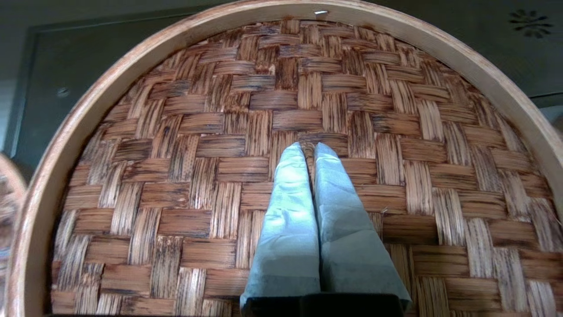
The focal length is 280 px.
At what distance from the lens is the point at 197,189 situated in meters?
0.163

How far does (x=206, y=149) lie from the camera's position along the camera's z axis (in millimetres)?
174

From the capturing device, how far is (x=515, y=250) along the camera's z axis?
143 mm

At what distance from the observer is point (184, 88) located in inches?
7.64

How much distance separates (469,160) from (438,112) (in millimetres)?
35

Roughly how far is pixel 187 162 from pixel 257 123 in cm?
4.9

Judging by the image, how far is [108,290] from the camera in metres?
0.144

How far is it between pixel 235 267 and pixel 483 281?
0.122 m

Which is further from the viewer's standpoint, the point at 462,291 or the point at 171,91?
the point at 171,91

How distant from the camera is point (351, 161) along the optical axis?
0.165 metres

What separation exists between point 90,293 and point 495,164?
0.231 metres

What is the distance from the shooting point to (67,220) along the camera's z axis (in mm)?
159

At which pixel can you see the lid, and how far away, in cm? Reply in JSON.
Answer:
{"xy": [211, 132], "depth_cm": 17.9}

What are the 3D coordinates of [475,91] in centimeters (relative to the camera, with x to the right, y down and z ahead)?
(12.8, -4.5, 18.8)

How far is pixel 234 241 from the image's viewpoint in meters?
0.149

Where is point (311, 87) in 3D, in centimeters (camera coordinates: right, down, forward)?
(1.9, -4.7, 19.1)
